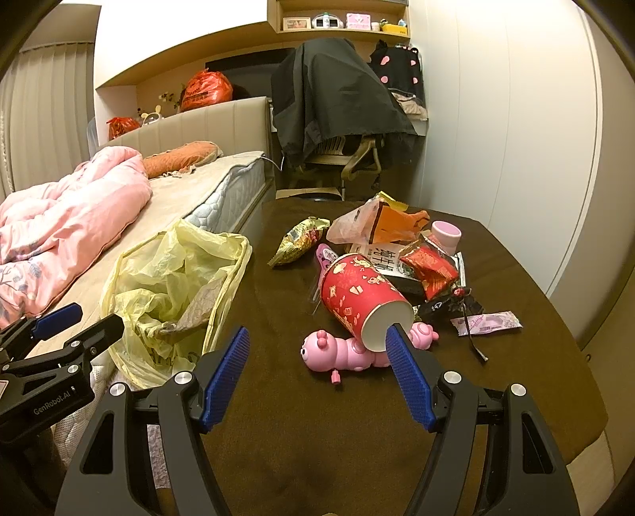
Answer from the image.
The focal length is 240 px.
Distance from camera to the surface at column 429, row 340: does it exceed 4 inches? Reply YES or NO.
YES.
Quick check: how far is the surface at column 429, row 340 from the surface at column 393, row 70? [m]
~1.56 metres.
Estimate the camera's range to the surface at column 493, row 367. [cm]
~21 centimetres.
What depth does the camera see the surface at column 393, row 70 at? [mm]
~1073 millimetres.
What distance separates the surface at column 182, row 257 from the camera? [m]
~0.35 metres.
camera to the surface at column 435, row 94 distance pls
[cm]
~100 centimetres.
